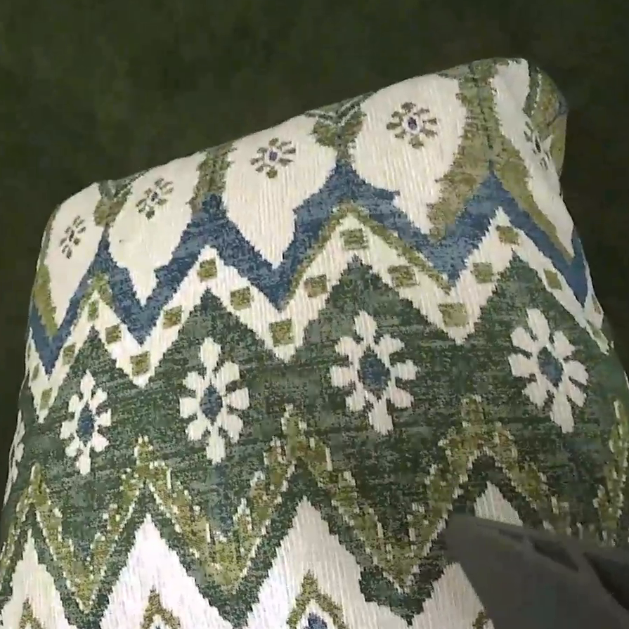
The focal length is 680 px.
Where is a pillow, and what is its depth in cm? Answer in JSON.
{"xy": [320, 335], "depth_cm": 34.1}
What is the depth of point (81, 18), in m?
0.587
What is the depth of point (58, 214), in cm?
53.1
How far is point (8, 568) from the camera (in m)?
0.392
